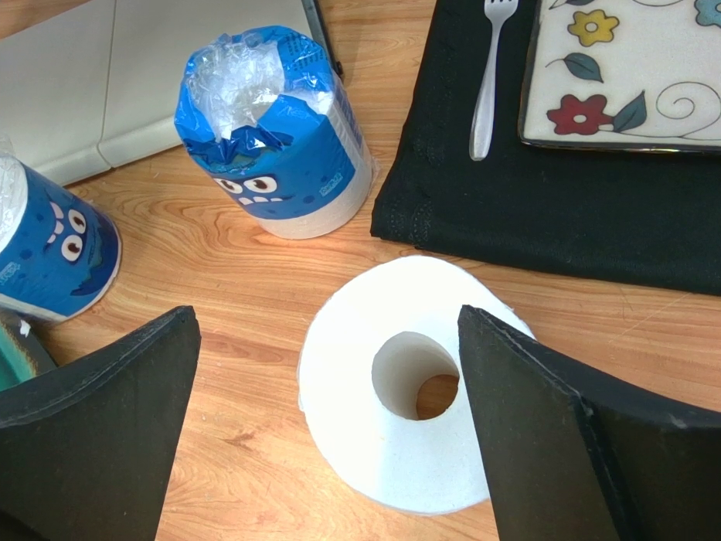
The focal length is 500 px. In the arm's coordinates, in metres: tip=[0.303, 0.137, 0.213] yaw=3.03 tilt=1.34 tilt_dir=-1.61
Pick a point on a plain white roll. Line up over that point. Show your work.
Plain white roll: at (409, 391)
Going straight down, the gripper lands at: (403, 389)
Offset right in the image ≈ -0.001 m
Offset up in the image ≈ 0.003 m
Image right, in the arm's axes = (cos(yaw), sin(yaw)) = (cos(3.03), sin(3.03)) = (-0.994, 0.111)
Image up, in the arm's axes = (-sin(yaw), cos(yaw)) = (-0.111, -0.994)
Move = offset right * image right + offset up * image up = -0.001 * (-0.994, 0.111) + 0.003 * (-0.111, -0.994) = (0.001, -0.003) m
New position = tip + move = (0.303, 0.137) + (0.001, -0.003) = (0.304, 0.134) m
Distance to move = sqrt(0.001^2 + (-0.003)^2) = 0.003 m
Lined up before the move (within 0.02 m)? 0.003 < 0.02, so yes
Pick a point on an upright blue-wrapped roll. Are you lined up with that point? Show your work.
Upright blue-wrapped roll: at (273, 148)
Going straight down, the gripper lands at: (403, 389)
Offset right in the image ≈ -0.060 m
Offset up in the image ≈ 0.137 m
Image right, in the arm's axes = (cos(yaw), sin(yaw)) = (cos(3.03), sin(3.03)) = (-0.994, 0.111)
Image up, in the arm's axes = (-sin(yaw), cos(yaw)) = (-0.111, -0.994)
Move = offset right * image right + offset up * image up = -0.060 * (-0.994, 0.111) + 0.137 * (-0.111, -0.994) = (0.044, -0.143) m
New position = tip + move = (0.303, 0.137) + (0.044, -0.143) = (0.347, -0.006) m
Distance to move = sqrt(0.044^2 + (-0.143)^2) = 0.150 m
Lined up (within 0.02 m)? 0.150 >= 0.02, so no
